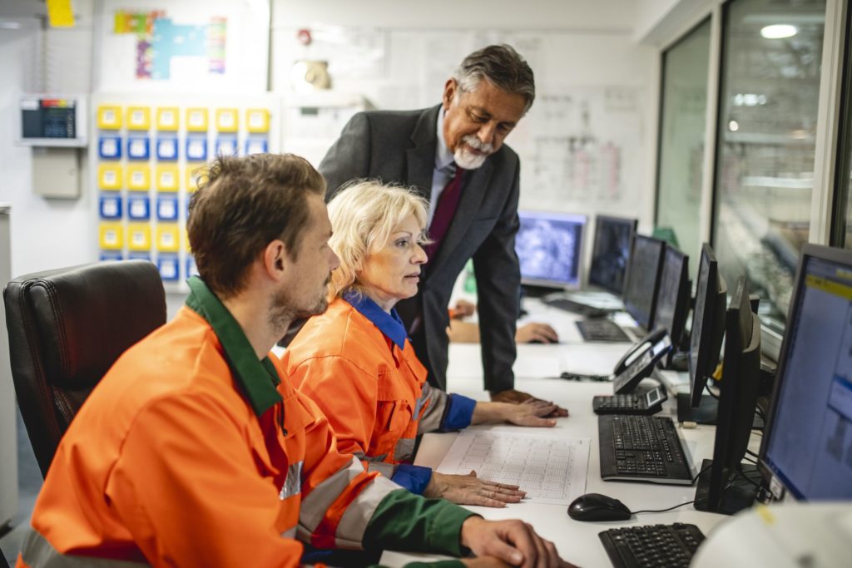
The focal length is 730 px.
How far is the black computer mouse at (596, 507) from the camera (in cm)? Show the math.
Edges: (567, 511), (631, 511)
Actual span ≈ 11.1 cm
Span in pixels = 631 - 567 = 64 px
Depth = focal length · actual span / span in pixels = 730 · 11.1 / 64 = 126.6 cm
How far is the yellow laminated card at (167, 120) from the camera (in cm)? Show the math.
Edges: (167, 106), (167, 131)
Actual span ≈ 13.9 cm
Span in pixels = 131 - 106 = 25 px
Depth = focal length · actual span / span in pixels = 730 · 13.9 / 25 = 405.9 cm
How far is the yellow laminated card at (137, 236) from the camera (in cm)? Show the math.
Edges: (139, 222), (139, 250)
Actual span ≈ 16.5 cm
Span in pixels = 250 - 222 = 28 px
Depth = focal length · actual span / span in pixels = 730 · 16.5 / 28 = 430.2 cm
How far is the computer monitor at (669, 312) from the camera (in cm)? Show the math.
Edges: (680, 250), (663, 365)
Actual span ≈ 35.7 cm
Span in pixels = √((680 - 663)² + (365 - 250)²) = 116 px
Depth = focal length · actual span / span in pixels = 730 · 35.7 / 116 = 224.7 cm
